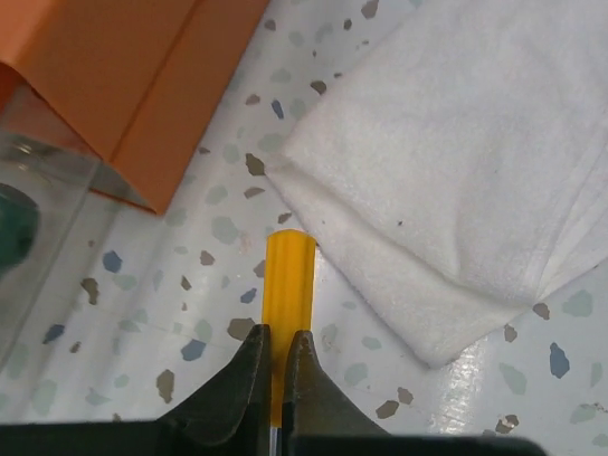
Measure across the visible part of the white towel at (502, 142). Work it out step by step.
Actual size ≈ 20.3 cm
Endpoints: (410, 18), (594, 264)
Size in pixels = √((594 - 410)² + (264 - 18)²) = 307 px
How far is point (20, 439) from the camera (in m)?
0.032
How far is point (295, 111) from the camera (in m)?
0.306
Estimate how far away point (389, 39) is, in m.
0.298
